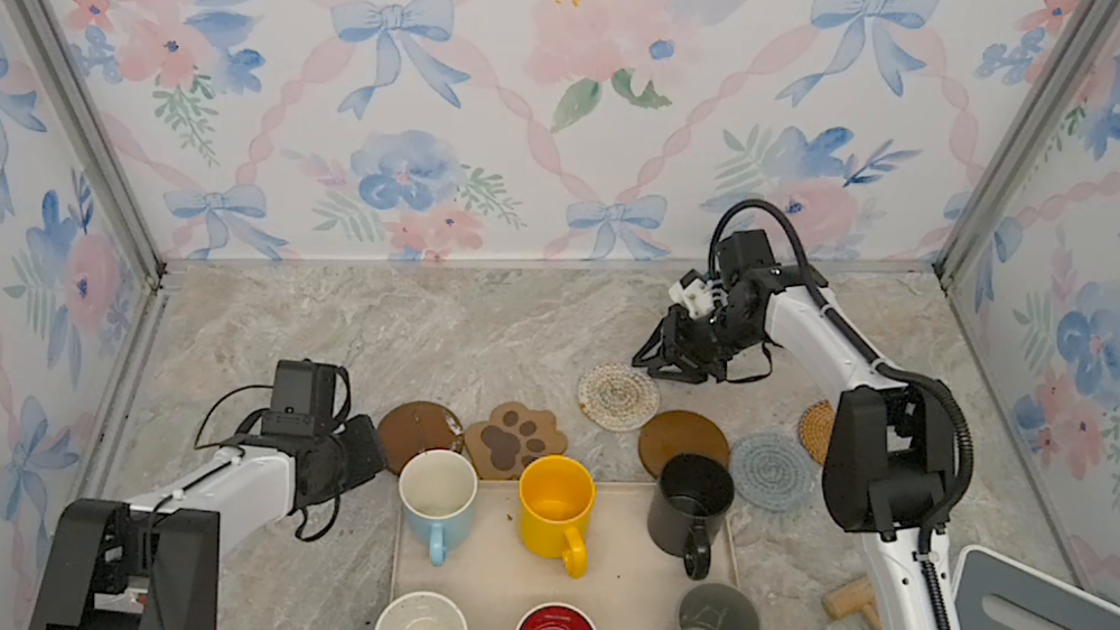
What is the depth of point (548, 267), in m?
1.248
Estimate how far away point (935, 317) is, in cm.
117.7
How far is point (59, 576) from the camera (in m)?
0.489
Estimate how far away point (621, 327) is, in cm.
116.1
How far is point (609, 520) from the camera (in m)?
0.975
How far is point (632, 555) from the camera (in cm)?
93.9
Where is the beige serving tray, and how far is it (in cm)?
(496, 571), 94.0 cm
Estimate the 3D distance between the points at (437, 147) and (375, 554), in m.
0.532
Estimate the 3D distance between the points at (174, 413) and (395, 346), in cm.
29.6
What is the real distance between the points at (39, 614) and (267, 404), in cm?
60.0
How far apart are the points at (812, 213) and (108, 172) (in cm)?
97.1
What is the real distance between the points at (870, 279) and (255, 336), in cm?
88.3
